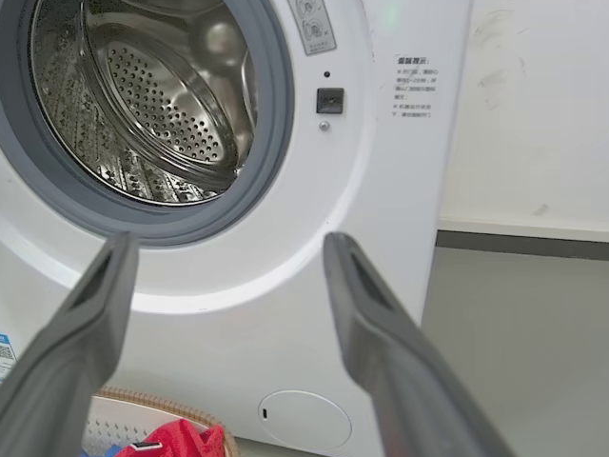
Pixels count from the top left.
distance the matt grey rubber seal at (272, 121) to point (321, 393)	0.324m
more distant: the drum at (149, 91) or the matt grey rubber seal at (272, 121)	the drum
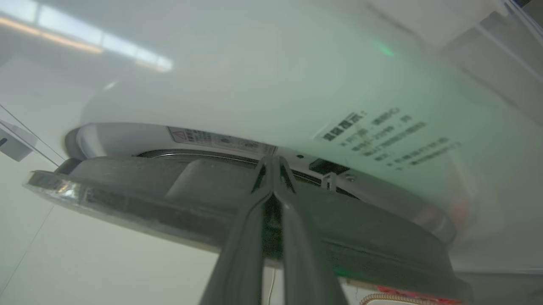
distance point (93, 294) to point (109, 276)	0.044m
